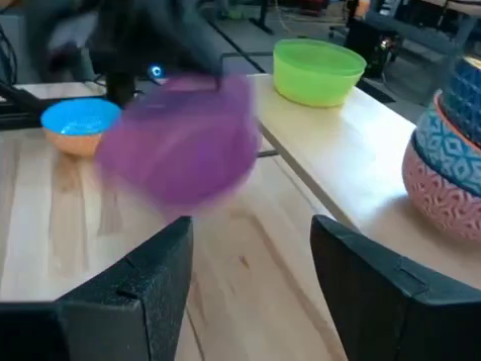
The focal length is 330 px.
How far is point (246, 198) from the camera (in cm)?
48.8
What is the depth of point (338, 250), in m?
0.09
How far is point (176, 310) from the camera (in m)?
0.08
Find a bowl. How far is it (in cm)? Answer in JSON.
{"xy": [321, 61], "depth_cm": 46.5}
